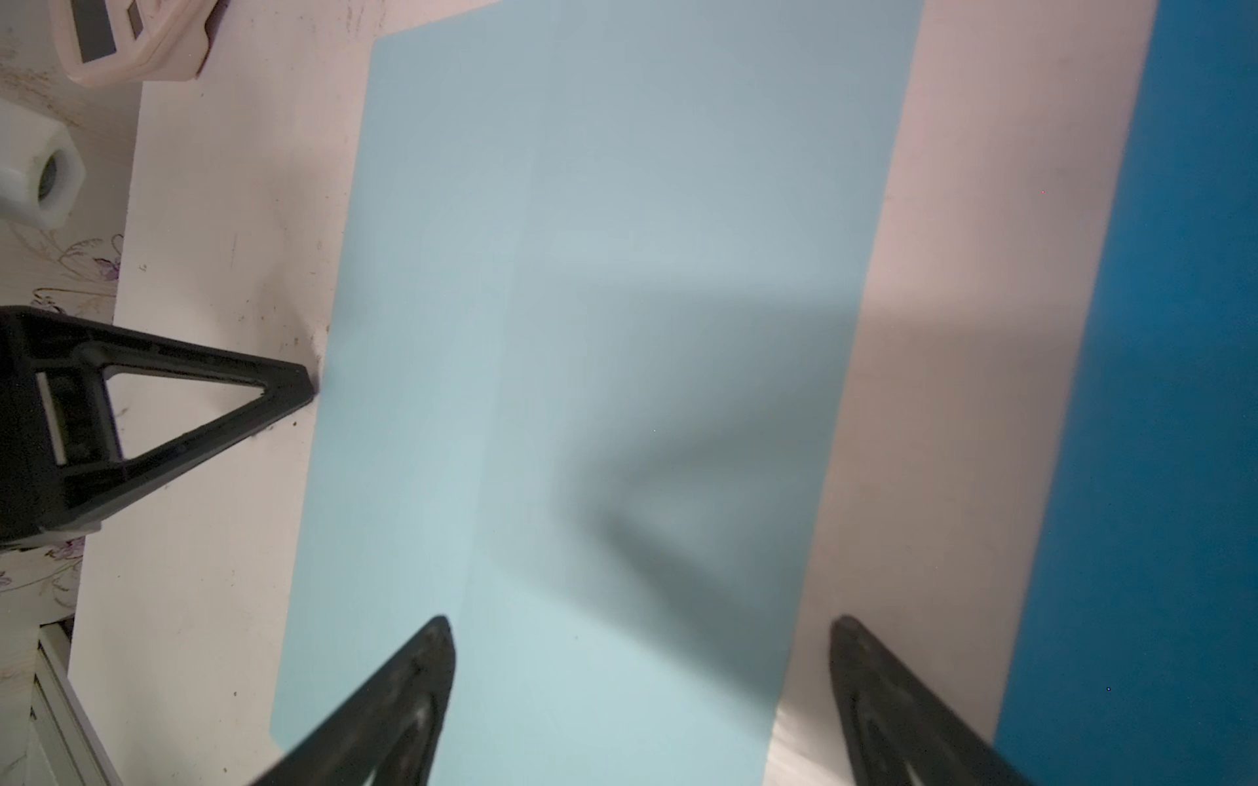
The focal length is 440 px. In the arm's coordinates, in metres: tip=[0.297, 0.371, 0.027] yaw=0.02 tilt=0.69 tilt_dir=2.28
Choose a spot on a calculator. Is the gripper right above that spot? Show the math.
Calculator: pixel (129, 33)
Where the gripper would land: (681, 598)
Error right in the image ≈ -0.341 m
Error up in the image ≈ 0.255 m
Image right, in the arm's axes = (cos(yaw), sin(yaw)) = (cos(0.02), sin(0.02)) = (1.000, 0.020)
Image up, in the arm's axes = (-sin(yaw), cos(yaw)) = (-0.020, 1.000)
Move = error right × image right + error up × image up = -0.341 × (1.000, 0.020) + 0.255 × (-0.020, 1.000) = (-0.346, 0.248) m
New position = tip + move = (0.297, 0.371) + (-0.346, 0.248) = (-0.049, 0.619) m
Length of the move = √((-0.346)² + 0.248²) = 0.426 m
Lined up (within 0.02 m)? 0.426 ≥ 0.02, so no
